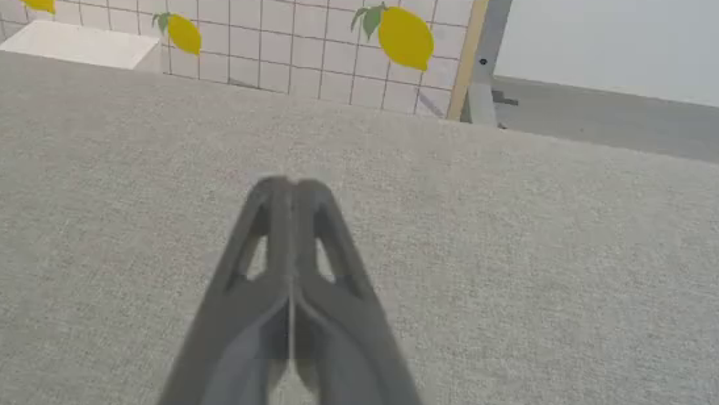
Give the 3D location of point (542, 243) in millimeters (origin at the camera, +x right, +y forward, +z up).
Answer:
(94, 356, -21)

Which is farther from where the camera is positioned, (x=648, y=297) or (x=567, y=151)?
(x=567, y=151)

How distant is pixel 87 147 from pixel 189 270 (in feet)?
0.397

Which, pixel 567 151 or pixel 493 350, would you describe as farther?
pixel 567 151

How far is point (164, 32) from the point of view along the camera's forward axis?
37.95 inches

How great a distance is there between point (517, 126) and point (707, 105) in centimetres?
29.8

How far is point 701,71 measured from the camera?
109.7 cm

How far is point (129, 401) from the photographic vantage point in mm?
247

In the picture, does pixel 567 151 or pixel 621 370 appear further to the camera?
pixel 567 151

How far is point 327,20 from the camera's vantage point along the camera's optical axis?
3.023 ft

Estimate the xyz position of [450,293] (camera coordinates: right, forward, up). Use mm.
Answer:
(42, 316, -42)

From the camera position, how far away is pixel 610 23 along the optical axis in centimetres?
106.5

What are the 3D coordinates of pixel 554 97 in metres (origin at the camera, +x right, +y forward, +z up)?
(0.332, 1.157, 0.181)

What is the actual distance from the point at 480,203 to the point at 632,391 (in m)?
0.125

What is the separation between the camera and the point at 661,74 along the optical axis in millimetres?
1108

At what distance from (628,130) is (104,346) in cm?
107.5

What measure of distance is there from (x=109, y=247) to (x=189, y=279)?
4.5 cm

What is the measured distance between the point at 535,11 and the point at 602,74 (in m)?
0.160

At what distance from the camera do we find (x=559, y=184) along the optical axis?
409mm

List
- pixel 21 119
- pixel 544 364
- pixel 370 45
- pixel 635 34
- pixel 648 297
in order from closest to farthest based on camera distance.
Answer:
pixel 544 364, pixel 648 297, pixel 21 119, pixel 370 45, pixel 635 34

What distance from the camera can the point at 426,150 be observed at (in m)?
0.420

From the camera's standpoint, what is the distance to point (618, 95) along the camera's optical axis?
114.1 centimetres

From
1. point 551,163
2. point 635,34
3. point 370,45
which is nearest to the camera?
point 551,163
